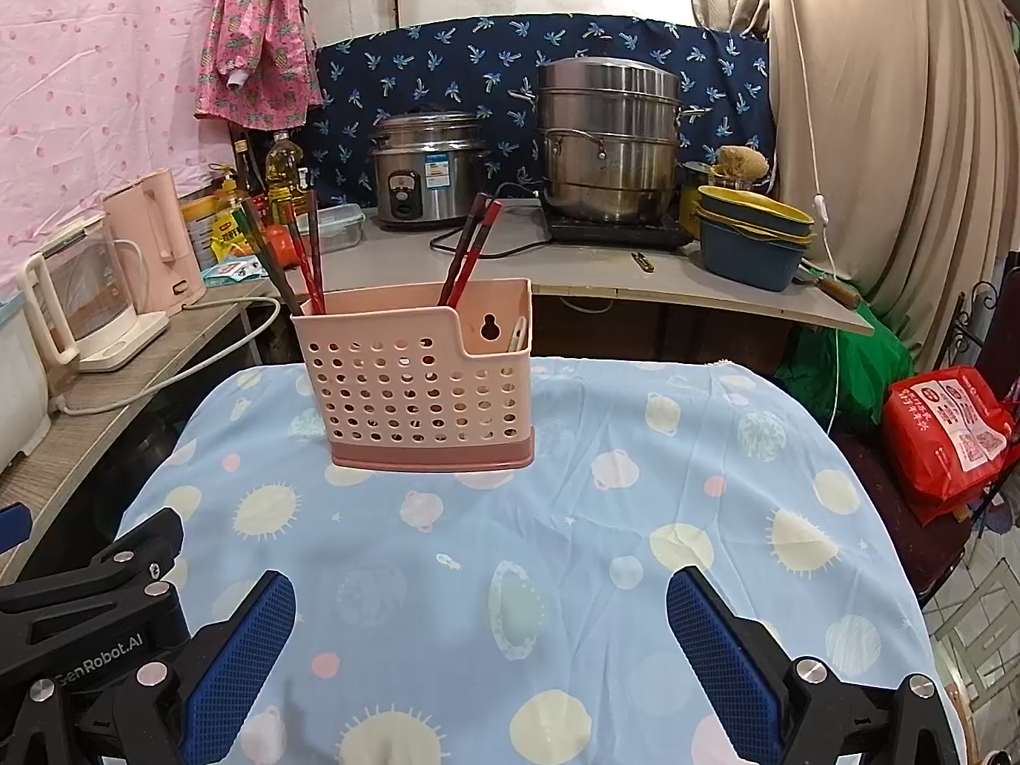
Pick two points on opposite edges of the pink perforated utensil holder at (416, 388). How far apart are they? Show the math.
True size ≈ 15.8 cm
Edges: (410, 285), (418, 471)
Apparent size = √((418 − 410)² + (471 − 285)²) = 186 px
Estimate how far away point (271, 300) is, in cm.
61.5
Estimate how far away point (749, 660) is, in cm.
6.6
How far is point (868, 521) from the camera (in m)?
0.291
